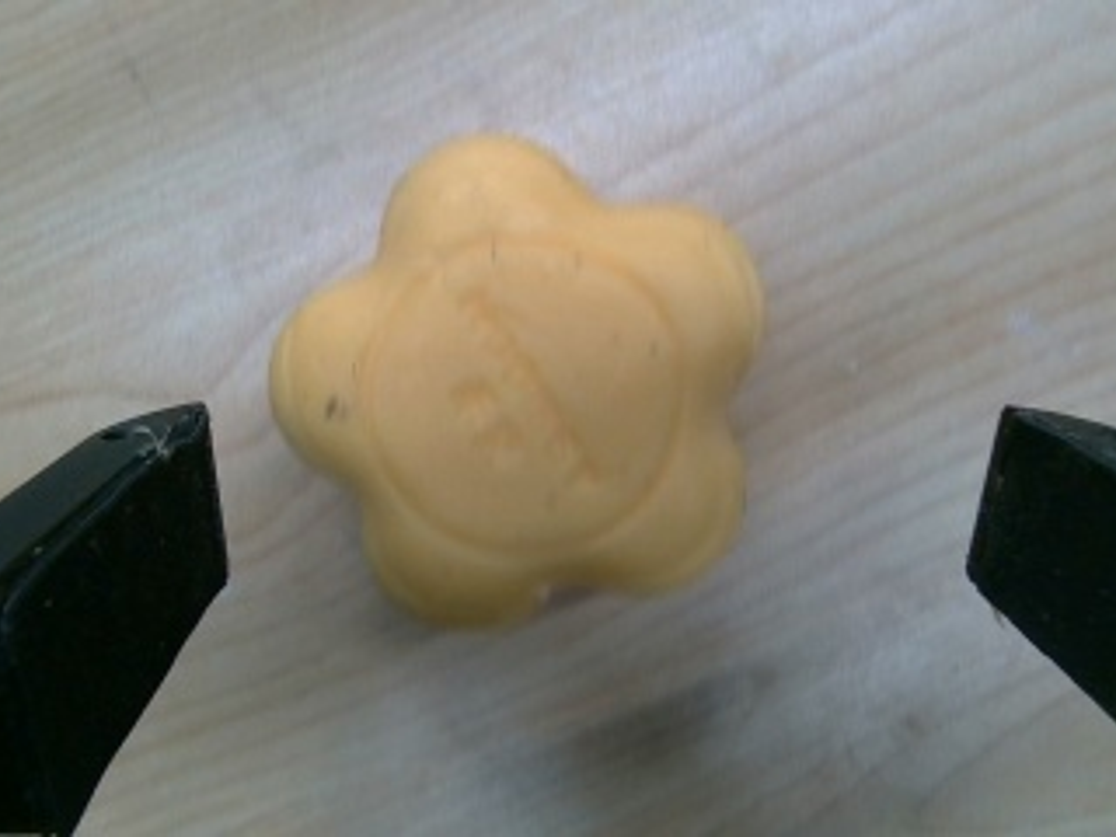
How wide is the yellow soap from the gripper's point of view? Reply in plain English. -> A grasp on the yellow soap requires a jaw opening of about 5.6 cm.
